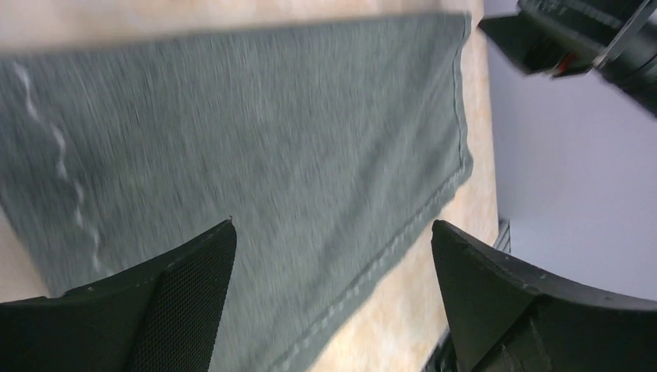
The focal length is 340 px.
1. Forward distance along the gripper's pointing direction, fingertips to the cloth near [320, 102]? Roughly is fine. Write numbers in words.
One hundred thirty-nine millimetres.
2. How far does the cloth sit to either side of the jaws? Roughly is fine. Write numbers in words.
Left by eleven millimetres.
